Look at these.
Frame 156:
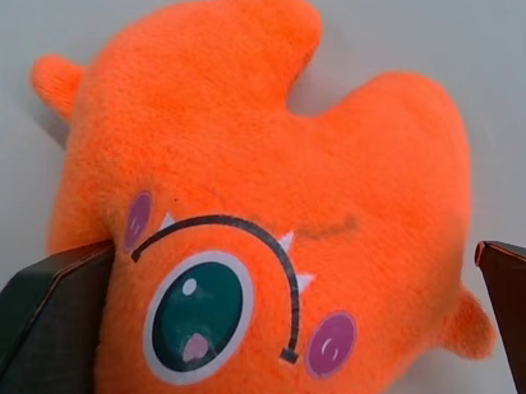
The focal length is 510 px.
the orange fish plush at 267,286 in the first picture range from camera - 8.0 cm.
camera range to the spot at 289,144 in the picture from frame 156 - 9.8 cm.
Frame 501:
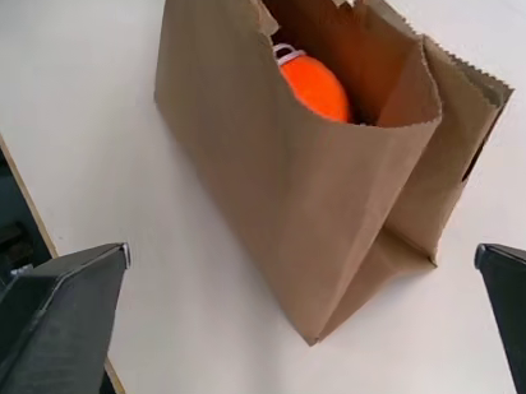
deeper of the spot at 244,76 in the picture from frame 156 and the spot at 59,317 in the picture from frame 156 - The spot at 244,76 in the picture from frame 156.
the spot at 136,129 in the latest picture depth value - 33.7 cm.
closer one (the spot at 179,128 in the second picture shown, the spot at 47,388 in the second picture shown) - The spot at 47,388 in the second picture shown.
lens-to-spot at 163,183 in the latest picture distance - 31.5 cm.
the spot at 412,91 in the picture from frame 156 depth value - 12.0 cm.
